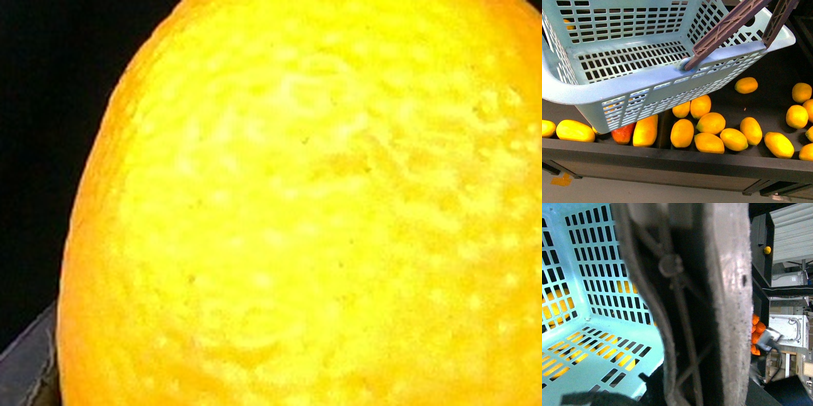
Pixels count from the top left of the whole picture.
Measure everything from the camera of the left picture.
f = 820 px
Prompt: Is the camera more than 4.3 centimeters away from the lemon near (358, 293)?
A. No
B. Yes
Response: B.

Prompt: Let me know the depth of the spot at pixel (140, 136).
A. 18 centimeters
B. 11 centimeters
C. 4 centimeters
D. 7 centimeters
Response: D.

Prompt: does the spot at pixel (114, 224) exceed 10 centimeters in distance from the camera
A. No
B. Yes
Response: A.

Prompt: From the viewpoint of this shot, is the spot at pixel (396, 85) under 3 centimeters away?
A. Yes
B. No
Response: B.

Prompt: How much is the distance from the spot at pixel (243, 60) to the lemon near (358, 293)?
A. 5 centimeters
B. 10 centimeters
C. 2 centimeters
Response: C.

